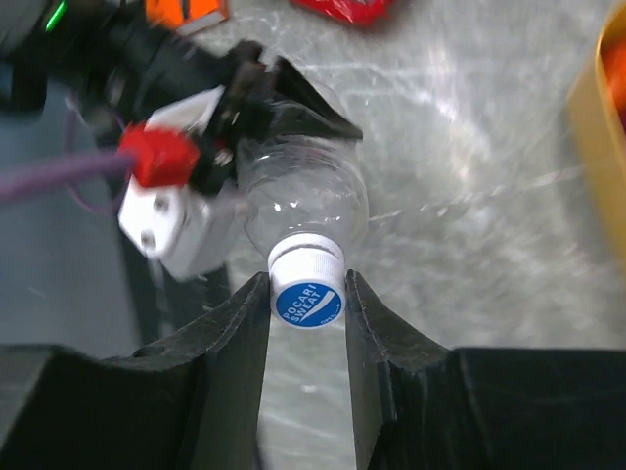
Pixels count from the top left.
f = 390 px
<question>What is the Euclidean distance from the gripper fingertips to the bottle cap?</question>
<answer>approx 0.5 inches</answer>
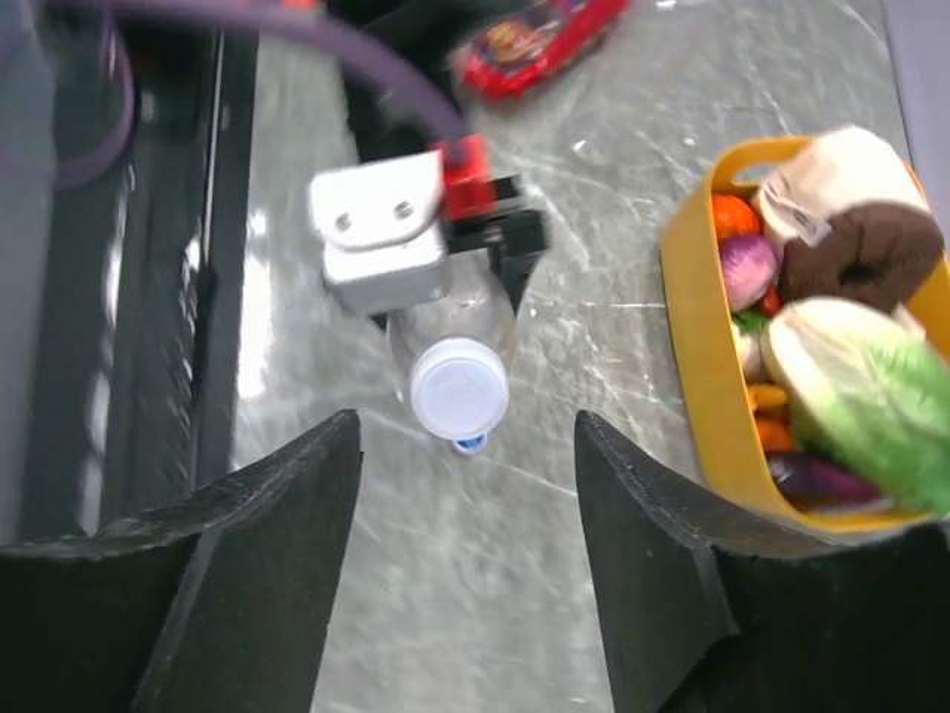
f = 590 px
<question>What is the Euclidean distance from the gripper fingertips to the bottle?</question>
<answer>approx 1.9 inches</answer>
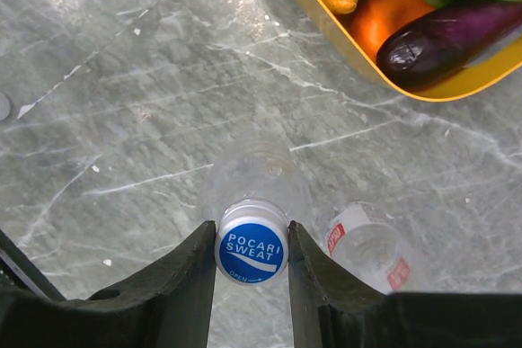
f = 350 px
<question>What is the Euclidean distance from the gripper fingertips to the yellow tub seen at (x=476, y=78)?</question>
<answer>approx 7.8 inches</answer>
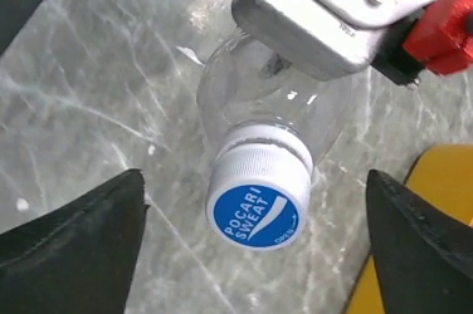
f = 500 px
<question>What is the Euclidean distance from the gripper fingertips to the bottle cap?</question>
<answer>approx 0.5 inches</answer>
